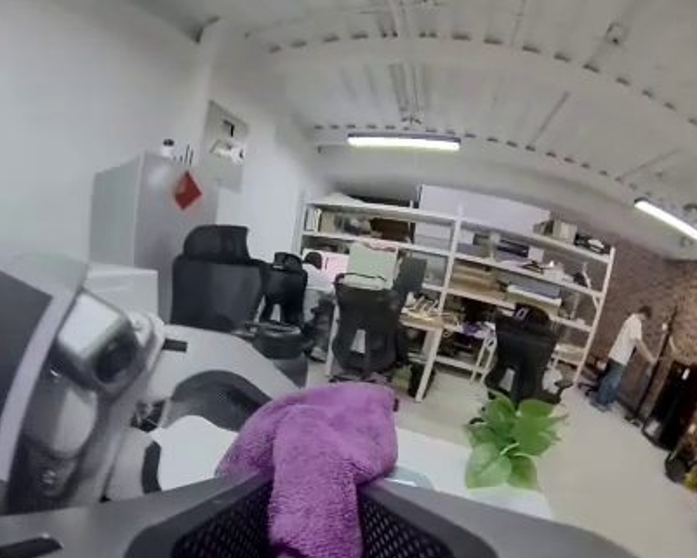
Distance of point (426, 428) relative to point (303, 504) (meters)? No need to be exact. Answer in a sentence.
Point (303, 504) and point (426, 428) are 2.09m apart.
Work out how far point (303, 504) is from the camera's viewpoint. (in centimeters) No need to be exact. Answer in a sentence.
The depth of point (303, 504) is 7cm.
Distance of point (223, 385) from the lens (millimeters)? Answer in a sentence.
Point (223, 385) lies at roughly 115mm from the camera.
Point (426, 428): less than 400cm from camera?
yes
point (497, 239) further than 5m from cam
no
